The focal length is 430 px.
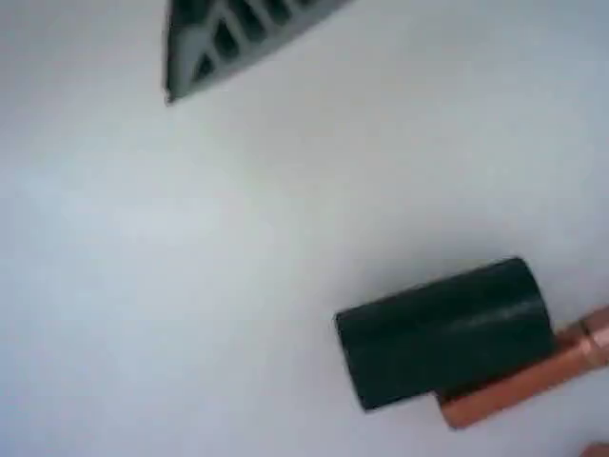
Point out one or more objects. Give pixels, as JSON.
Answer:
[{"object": "sleeve", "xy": [443, 334]}, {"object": "bolt", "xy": [518, 381]}]

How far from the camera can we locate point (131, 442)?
0.145m

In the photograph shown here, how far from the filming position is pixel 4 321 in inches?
6.23

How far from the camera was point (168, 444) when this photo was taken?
0.478 feet

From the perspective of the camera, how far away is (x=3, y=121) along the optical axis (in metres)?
0.191
